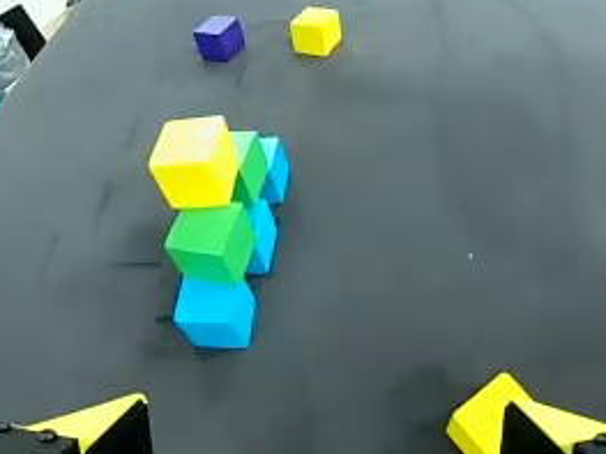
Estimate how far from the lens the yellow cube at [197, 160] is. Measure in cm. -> That's 20.3 centimetres.
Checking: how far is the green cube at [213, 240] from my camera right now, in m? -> The depth is 0.214 metres.
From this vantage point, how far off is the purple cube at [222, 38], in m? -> Around 0.389 metres.
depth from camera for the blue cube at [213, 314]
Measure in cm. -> It's about 22.3 centimetres away.
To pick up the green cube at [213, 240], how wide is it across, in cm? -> Roughly 4.1 centimetres.
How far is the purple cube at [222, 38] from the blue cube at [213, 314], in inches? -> Around 10.4 inches, point to point.
